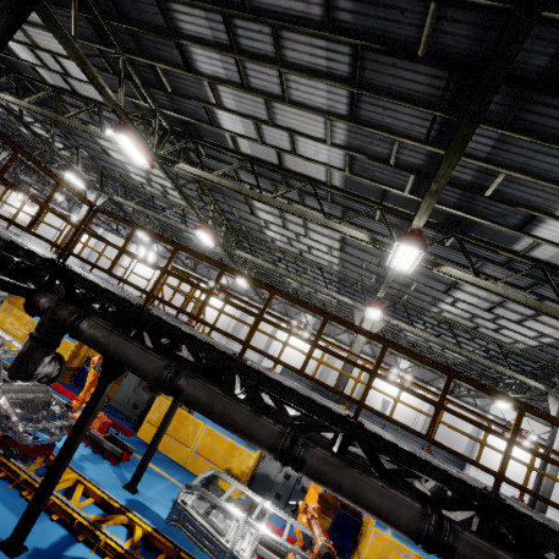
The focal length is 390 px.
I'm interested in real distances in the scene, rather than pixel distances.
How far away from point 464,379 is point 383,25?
521cm

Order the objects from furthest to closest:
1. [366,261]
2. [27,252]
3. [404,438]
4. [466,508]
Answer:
[404,438] → [366,261] → [27,252] → [466,508]

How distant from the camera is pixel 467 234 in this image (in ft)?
31.3

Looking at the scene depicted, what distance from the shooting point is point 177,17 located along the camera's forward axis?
22.9 ft

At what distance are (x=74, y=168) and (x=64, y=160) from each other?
28.4 inches

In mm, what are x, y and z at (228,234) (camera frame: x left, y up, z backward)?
(2516, 2250, -18723)

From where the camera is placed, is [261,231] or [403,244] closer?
[403,244]

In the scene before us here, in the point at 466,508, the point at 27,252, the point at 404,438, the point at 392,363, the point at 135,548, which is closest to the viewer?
the point at 466,508

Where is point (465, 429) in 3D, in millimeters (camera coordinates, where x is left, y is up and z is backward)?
(-13107, -10543, -29103)

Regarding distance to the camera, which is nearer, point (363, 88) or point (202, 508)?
point (363, 88)

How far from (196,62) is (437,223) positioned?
6686 millimetres

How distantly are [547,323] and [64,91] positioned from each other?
17109 mm

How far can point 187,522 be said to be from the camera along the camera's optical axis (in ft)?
22.9

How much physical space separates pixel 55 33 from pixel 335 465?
898 centimetres

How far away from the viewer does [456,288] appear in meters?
13.0

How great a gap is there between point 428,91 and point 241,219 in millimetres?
11695

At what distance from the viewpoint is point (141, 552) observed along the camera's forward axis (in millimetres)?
7865

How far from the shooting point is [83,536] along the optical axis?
728 centimetres

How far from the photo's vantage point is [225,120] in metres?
9.69

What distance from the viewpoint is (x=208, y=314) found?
33.6 m

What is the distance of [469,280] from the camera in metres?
9.26

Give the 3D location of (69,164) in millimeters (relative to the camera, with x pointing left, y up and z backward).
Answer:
(9895, 5442, -17626)
